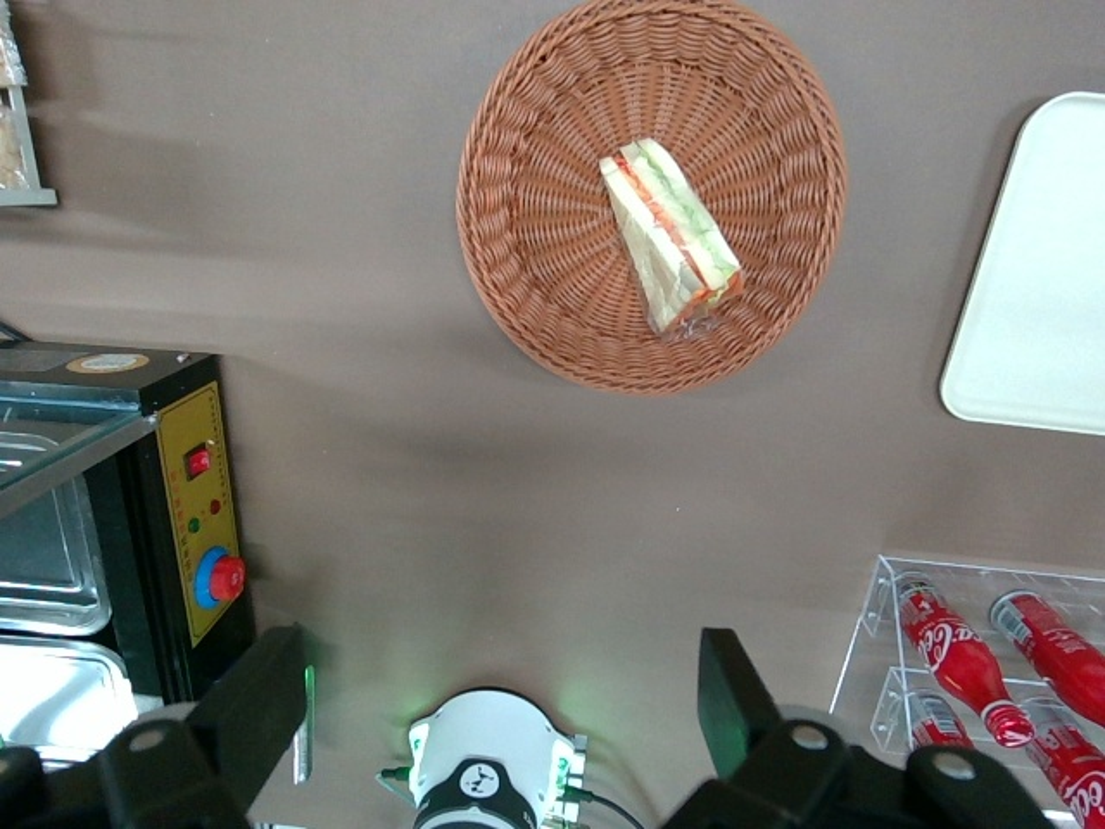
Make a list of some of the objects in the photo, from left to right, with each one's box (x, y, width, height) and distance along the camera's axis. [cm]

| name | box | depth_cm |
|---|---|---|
| brown wicker basket | [458, 0, 388, 394] | 52.2 |
| wrapped sandwich | [601, 138, 141, 197] | 45.9 |
| clear acrylic bin | [830, 556, 275, 271] | 69.7 |
| red soda bottle | [896, 572, 138, 176] | 55.3 |
| red soda bottle | [906, 691, 68, 57] | 57.4 |
| white tray | [941, 93, 164, 342] | 57.7 |
| red soda bottle | [989, 591, 116, 134] | 56.0 |

